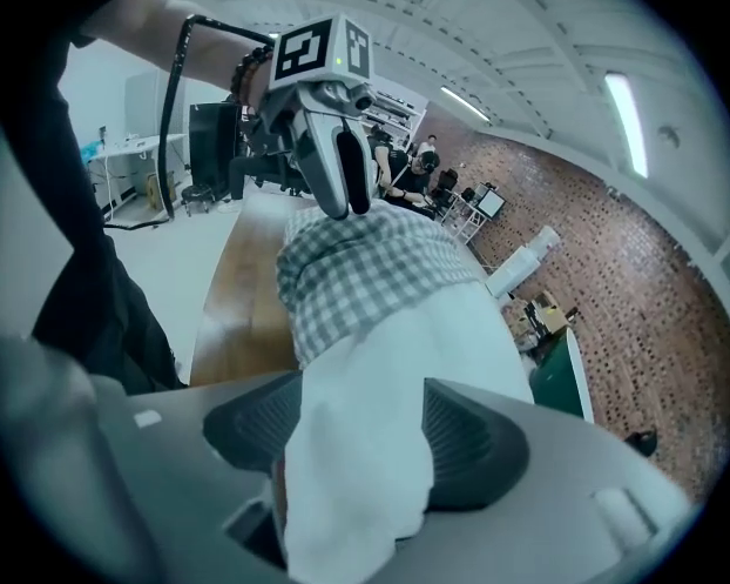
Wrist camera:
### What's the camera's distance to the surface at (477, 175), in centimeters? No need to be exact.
323

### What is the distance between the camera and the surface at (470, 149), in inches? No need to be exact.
133

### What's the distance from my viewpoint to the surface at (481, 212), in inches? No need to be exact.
111

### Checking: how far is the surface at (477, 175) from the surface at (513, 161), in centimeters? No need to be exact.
94

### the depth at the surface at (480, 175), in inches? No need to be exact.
124

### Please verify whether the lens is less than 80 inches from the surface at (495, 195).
Nope.

